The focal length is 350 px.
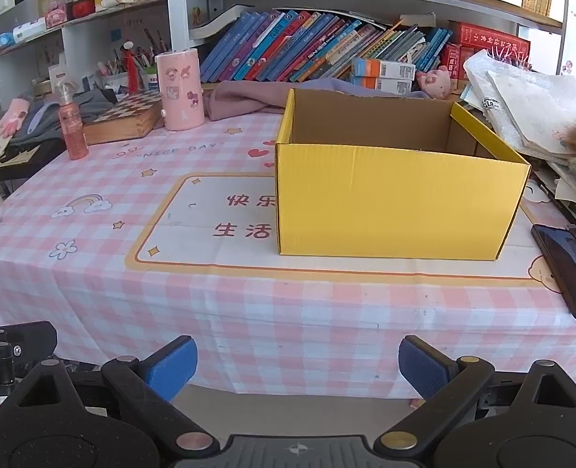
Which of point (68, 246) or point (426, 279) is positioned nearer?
point (426, 279)

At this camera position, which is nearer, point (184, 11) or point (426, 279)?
point (426, 279)

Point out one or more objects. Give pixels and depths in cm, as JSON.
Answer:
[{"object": "pink checked tablecloth", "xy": [74, 226], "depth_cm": 39.8}, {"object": "pink cylinder cup", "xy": [180, 88], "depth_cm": 61.2}, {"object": "pink spray bottle", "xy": [72, 126], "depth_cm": 54.9}, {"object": "open yellow cardboard box", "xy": [395, 203], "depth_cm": 29.6}, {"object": "chessboard box", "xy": [123, 116], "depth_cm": 62.9}, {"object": "black phone", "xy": [573, 273], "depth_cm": 29.8}]

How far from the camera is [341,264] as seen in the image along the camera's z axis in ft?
1.09

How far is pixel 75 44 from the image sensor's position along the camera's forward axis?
80.8 cm

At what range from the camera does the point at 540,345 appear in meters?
0.29

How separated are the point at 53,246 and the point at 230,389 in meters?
0.29

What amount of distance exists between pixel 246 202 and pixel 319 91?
0.18 meters

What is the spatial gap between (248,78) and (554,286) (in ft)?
2.64

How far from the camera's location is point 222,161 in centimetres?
52.5

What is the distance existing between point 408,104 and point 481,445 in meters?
0.47

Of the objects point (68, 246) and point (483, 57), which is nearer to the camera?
point (68, 246)

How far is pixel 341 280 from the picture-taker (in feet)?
1.04

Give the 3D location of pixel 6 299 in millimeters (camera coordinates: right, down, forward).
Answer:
(-430, 91, 394)

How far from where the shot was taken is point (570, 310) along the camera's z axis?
0.27m

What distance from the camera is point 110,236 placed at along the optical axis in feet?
1.24

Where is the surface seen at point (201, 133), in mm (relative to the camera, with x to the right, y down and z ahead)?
(-166, -195, 639)

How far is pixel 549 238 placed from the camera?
0.35 metres
